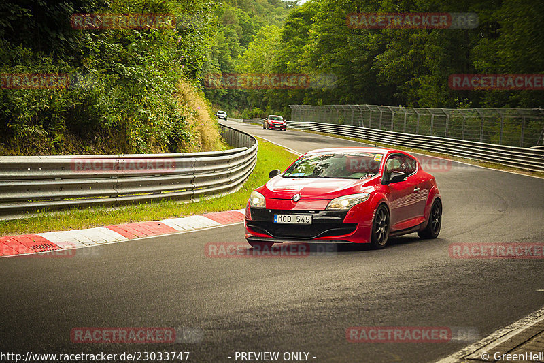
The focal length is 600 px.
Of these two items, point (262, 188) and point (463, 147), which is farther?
point (463, 147)

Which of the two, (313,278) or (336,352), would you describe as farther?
(313,278)

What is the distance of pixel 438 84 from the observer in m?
49.0

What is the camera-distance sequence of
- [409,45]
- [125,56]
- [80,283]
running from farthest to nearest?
[409,45] > [125,56] > [80,283]

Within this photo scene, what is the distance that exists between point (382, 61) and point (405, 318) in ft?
175

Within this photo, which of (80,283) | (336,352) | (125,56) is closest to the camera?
(336,352)

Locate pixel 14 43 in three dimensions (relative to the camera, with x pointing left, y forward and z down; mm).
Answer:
(5951, 13977, -3192)

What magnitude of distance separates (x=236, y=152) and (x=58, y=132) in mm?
5069

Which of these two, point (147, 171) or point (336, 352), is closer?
point (336, 352)

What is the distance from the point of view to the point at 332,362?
13.5 feet

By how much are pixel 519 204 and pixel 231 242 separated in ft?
31.6

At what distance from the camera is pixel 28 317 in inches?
200

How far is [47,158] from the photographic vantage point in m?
10.6

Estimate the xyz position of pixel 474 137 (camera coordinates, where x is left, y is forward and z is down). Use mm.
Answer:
(-11860, 35438, -2591)

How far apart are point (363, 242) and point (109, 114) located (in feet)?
28.3

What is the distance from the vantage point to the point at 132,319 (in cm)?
505

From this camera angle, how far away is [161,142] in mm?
18359

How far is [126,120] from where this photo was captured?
52.8 ft

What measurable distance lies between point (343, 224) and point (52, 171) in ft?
18.1

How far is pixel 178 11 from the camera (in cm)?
2264

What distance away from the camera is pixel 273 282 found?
21.5 ft

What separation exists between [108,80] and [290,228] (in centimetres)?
888

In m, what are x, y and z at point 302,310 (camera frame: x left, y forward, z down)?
(-0.27, 5.37, 1.15)
